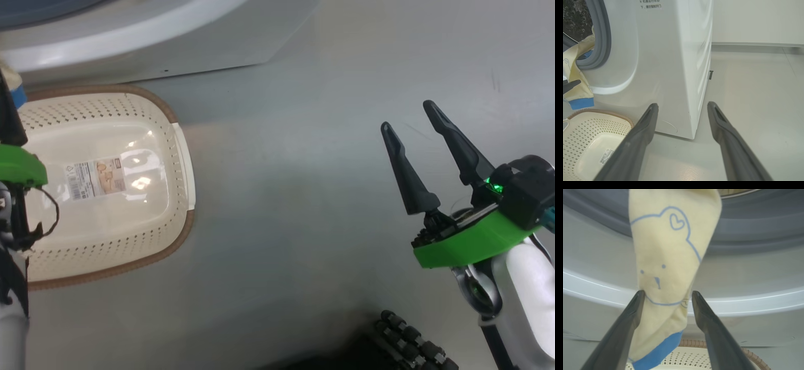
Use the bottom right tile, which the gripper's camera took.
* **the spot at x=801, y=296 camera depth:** 145 millimeters
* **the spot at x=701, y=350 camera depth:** 228 millimeters
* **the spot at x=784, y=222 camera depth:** 92 millimeters
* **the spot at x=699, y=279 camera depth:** 126 millimeters
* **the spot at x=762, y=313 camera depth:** 152 millimeters
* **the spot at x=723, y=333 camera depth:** 68 millimeters
